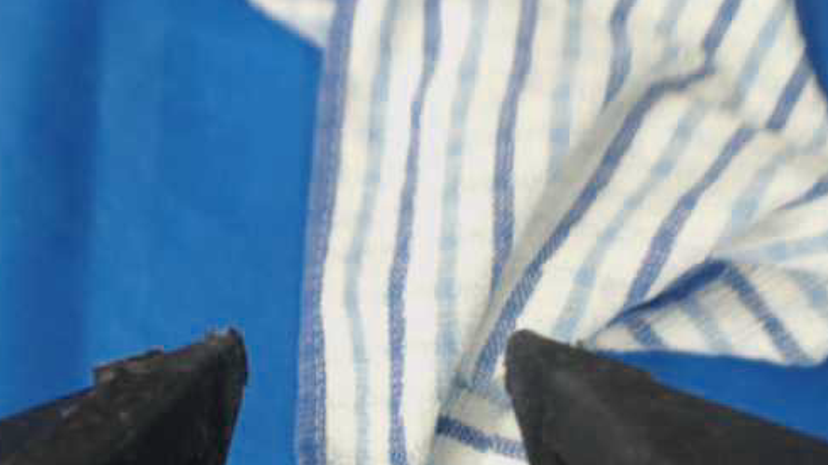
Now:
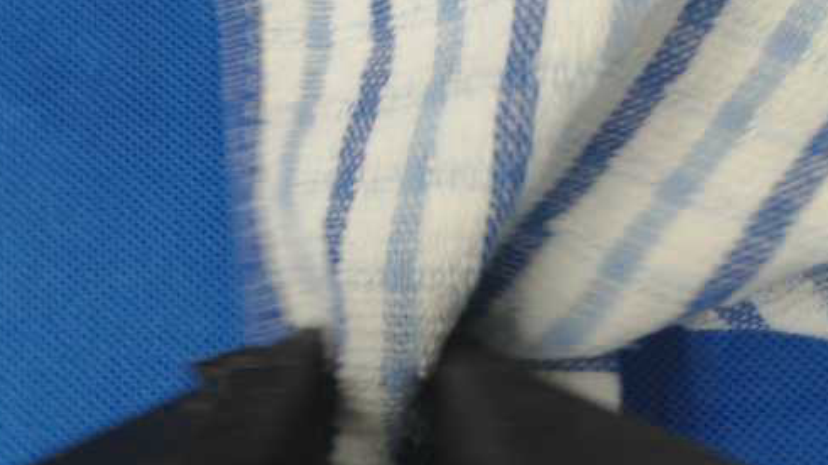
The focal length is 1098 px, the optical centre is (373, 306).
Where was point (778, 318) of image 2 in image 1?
[670, 337]
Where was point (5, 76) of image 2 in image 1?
[199, 192]
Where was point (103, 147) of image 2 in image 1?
[257, 235]
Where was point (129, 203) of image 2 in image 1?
[272, 268]
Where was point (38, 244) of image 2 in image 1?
[214, 291]
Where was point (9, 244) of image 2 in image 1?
[196, 290]
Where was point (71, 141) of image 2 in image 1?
[238, 231]
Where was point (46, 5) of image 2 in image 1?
[226, 152]
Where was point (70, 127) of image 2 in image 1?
[237, 223]
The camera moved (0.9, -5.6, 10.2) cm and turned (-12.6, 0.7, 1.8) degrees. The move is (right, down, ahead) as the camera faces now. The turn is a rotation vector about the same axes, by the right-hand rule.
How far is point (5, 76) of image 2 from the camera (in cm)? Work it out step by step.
Same point in image 1: (199, 192)
Lens distortion: small
With the camera's turn undone = (199, 192) rotated by (12.6, -0.7, -1.8) degrees = (169, -56)
Parallax in x = 169 - 5 = 164 px
Pixels from centre = 169 - 373 = -204 px
Depth = (focal length * move right - pixels from centre * move ahead) / parallax = (1098 * 0.9 - (-204) * 10.2) / 164 = (988.2 - (-2080.8)) / 164 = 3069 / 164 = 18.7 cm
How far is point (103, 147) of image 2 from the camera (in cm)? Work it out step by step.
Same point in image 1: (257, 235)
Lens distortion: small
With the camera's turn undone = (257, 235) rotated by (12.6, -0.7, -1.8) degrees = (232, -11)
Parallax in y = -11 - 147 = -158 px
Pixels from centre = -11 - 306 = -317 px
Depth = (focal length * move down - pixels from centre * move ahead) / parallax = (1098 * (-5.6) - (-317) * 10.2) / (-158) = (-6148.8 - (-3233.4)) / (-158) = -2915.4 / (-158) = 18.5 cm
